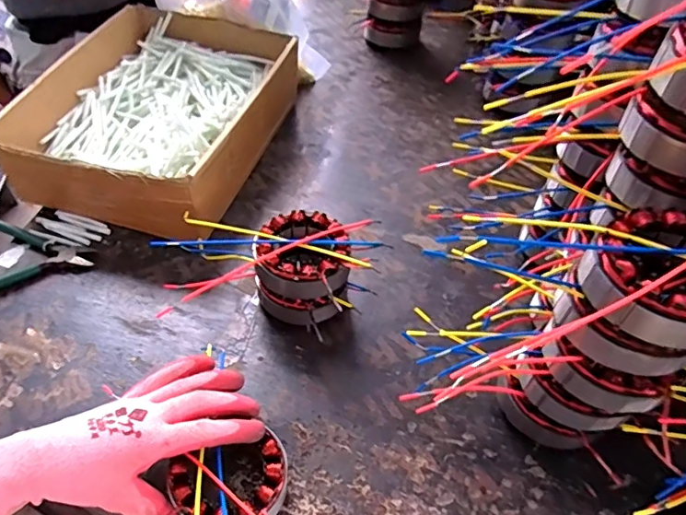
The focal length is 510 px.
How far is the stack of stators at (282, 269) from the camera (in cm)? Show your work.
Endpoints: (152, 245), (349, 278)
Actual size ≈ 19.0 cm
Size in the image = √((349 - 152)² + (278 - 245)²) = 200 px
Depth = focal length × actual size / size in the image = 510 × 19.0 / 200 = 48.5 cm
